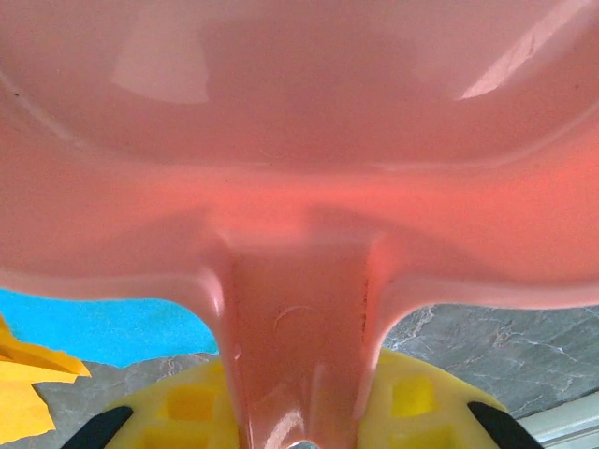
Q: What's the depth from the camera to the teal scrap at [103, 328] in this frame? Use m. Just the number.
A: 0.12
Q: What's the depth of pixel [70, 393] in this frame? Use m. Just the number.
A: 0.16
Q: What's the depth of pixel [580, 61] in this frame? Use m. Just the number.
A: 0.07
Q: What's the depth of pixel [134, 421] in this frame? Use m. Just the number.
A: 0.06
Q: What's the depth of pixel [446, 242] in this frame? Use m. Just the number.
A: 0.06
